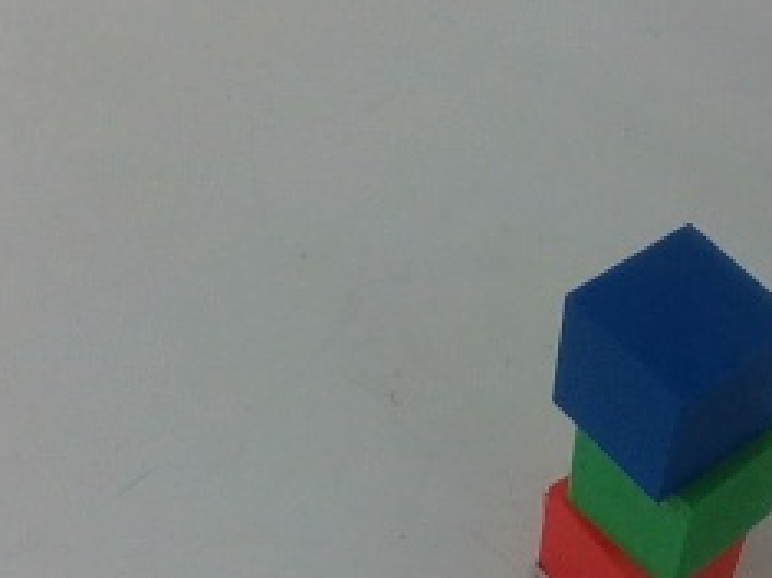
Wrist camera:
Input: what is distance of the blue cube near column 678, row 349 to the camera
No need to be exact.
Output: Approximately 42 centimetres
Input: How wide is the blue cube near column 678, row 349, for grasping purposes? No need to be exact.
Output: Approximately 7 centimetres
